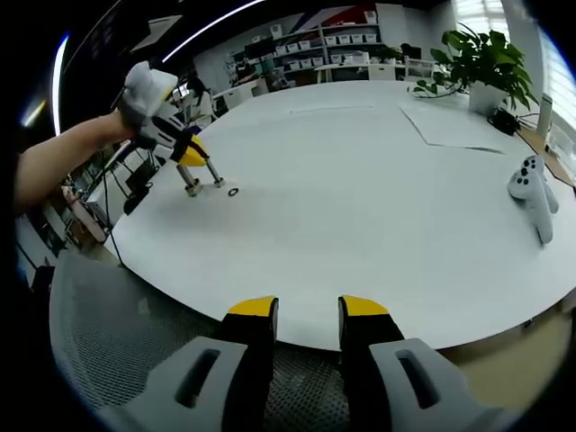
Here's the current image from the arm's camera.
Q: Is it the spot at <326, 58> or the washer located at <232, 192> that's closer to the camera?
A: The nearer one is the washer located at <232, 192>.
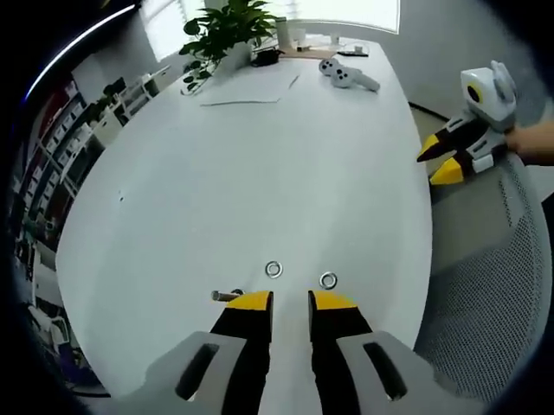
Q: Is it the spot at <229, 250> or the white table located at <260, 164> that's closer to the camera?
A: The nearer one is the spot at <229, 250>.
